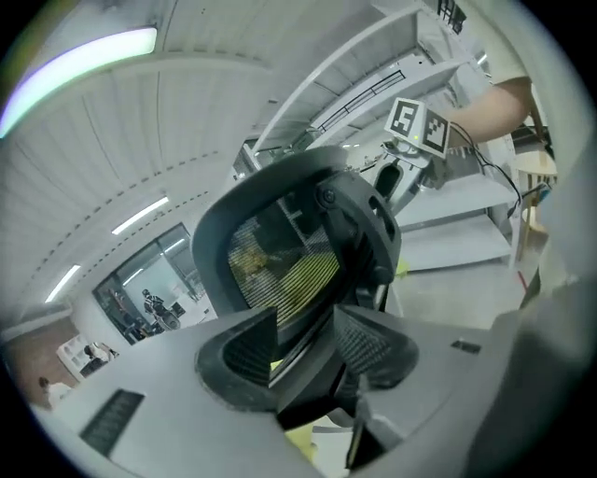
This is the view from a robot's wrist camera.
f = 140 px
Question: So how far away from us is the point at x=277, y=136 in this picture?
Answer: 135 centimetres

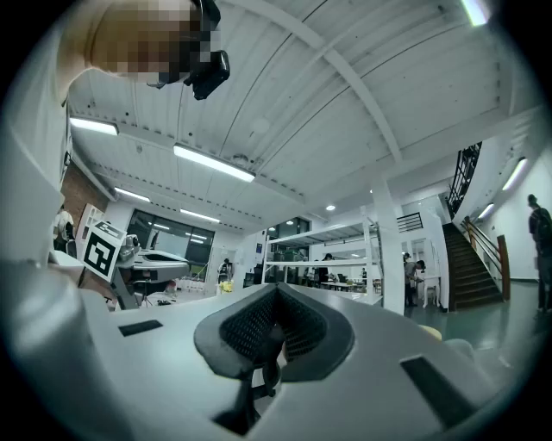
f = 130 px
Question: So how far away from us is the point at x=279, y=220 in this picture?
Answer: 375 centimetres

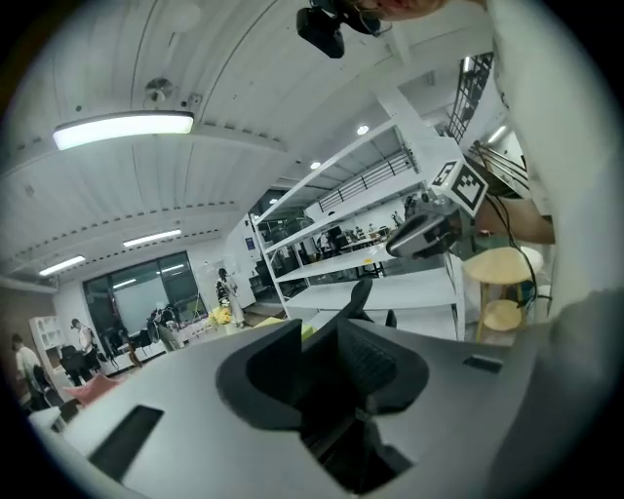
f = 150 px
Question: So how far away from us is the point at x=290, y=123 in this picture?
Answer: 160 centimetres

